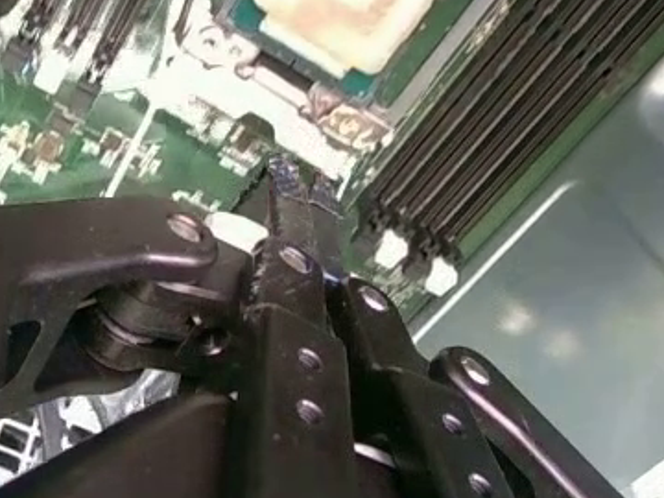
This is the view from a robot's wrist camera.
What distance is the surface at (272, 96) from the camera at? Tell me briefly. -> The camera is 21.1cm from the surface at (272, 96).
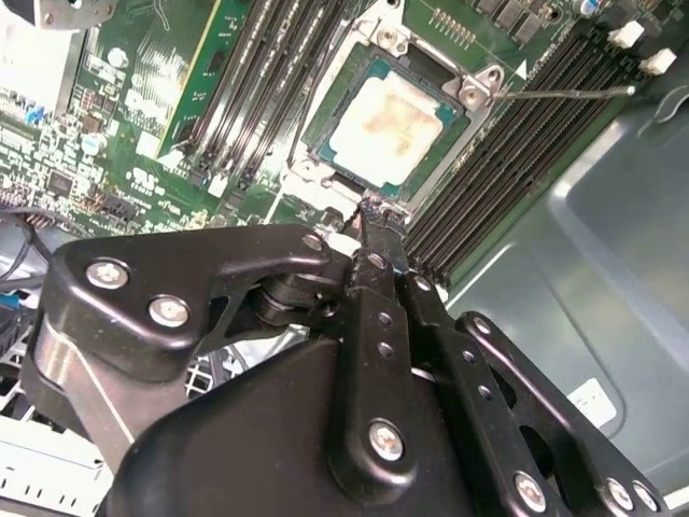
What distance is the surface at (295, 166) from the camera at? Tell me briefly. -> The camera is 21.2cm from the surface at (295, 166).
